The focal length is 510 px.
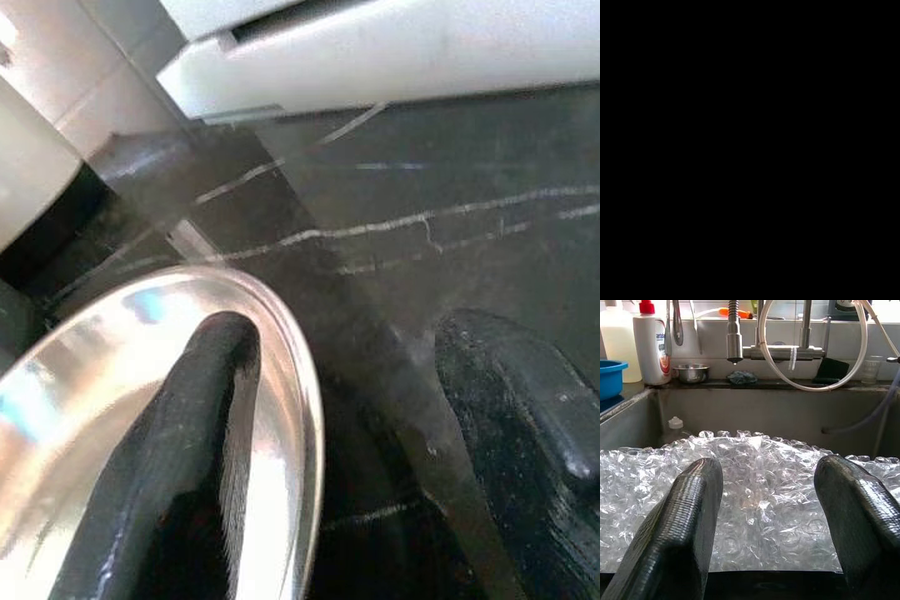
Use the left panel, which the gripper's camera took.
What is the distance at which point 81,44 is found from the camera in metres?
0.532

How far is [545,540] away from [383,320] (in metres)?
0.108

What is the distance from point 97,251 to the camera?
0.362 m

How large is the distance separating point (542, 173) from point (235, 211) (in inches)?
6.50

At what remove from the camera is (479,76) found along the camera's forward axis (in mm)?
267

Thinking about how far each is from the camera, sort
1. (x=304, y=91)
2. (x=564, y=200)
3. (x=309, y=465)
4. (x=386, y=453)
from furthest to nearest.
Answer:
(x=304, y=91) > (x=564, y=200) > (x=386, y=453) > (x=309, y=465)

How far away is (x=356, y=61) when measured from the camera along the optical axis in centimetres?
31.4

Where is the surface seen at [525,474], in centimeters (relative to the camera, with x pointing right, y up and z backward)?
(3.1, -2.4, -6.9)

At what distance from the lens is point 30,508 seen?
0.667 ft

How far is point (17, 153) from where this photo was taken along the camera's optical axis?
385mm

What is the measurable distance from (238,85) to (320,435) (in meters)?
0.376

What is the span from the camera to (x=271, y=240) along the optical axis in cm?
24.1

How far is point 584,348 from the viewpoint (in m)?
0.127

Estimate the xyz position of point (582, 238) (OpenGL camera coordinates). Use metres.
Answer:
(0.084, 0.018, -0.148)

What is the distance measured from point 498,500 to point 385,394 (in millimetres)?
73

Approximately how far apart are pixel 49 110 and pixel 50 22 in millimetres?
87

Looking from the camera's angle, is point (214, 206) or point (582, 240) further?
point (214, 206)

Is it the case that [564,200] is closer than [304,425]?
No

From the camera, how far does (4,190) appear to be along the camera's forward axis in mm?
379

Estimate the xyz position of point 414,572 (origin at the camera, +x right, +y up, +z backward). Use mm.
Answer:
(26, -63, -116)

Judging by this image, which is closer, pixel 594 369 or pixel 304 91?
pixel 594 369

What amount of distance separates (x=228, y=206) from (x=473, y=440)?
234 mm

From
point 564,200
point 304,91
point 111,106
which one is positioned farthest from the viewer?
point 111,106
